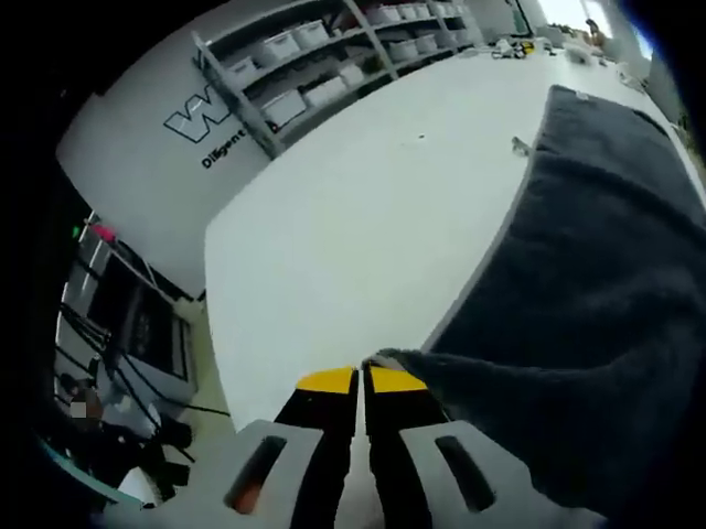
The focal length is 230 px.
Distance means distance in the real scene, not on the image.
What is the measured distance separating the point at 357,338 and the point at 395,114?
550 millimetres

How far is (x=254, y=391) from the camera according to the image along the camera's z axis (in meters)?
0.208

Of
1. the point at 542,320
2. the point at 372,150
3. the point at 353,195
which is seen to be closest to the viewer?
the point at 542,320

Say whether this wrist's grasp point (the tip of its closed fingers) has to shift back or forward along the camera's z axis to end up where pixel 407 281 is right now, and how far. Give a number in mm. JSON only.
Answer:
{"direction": "forward", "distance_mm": 84}

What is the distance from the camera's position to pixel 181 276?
195.7 centimetres

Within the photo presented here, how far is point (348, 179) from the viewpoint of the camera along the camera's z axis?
1.245 feet

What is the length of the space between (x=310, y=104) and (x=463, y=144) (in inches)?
84.24

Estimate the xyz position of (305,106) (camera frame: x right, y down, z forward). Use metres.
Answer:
(-0.490, -1.476, 1.798)

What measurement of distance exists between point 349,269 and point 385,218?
76 millimetres

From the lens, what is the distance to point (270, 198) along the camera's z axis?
0.513 meters

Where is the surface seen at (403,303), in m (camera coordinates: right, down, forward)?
(0.040, 0.035, 0.197)

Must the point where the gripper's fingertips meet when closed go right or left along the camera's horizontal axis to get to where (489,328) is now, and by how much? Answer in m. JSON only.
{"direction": "right", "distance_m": 0.098}

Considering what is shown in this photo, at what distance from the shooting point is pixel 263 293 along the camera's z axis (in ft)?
0.985

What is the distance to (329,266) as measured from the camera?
27.0 centimetres

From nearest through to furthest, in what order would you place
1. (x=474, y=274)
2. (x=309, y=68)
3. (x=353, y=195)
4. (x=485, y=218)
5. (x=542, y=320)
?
(x=542, y=320)
(x=474, y=274)
(x=485, y=218)
(x=353, y=195)
(x=309, y=68)

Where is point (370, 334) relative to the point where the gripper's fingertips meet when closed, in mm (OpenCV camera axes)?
(14, 10, 70)

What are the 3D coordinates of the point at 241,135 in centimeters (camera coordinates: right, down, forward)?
(-115.0, -127.3, 185.4)

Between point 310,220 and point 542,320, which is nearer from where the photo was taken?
point 542,320

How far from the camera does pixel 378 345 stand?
183mm

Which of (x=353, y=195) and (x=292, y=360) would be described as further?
(x=353, y=195)

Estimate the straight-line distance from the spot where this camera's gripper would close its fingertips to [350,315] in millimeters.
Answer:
91

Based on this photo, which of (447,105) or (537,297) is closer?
(537,297)

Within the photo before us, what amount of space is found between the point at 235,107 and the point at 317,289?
220.0 centimetres

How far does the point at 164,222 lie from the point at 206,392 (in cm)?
161.7

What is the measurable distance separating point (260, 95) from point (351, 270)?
2.444 meters

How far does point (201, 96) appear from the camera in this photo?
1.422 meters

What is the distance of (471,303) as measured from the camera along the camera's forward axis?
164mm
